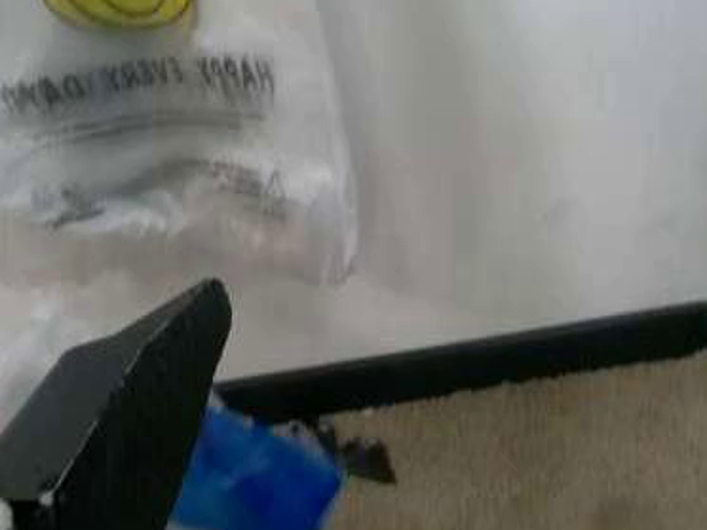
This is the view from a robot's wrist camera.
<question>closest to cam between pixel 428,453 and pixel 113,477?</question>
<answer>pixel 113,477</answer>
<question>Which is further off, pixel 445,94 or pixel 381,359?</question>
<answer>pixel 381,359</answer>
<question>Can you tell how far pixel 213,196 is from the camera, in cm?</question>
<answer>51.8</answer>
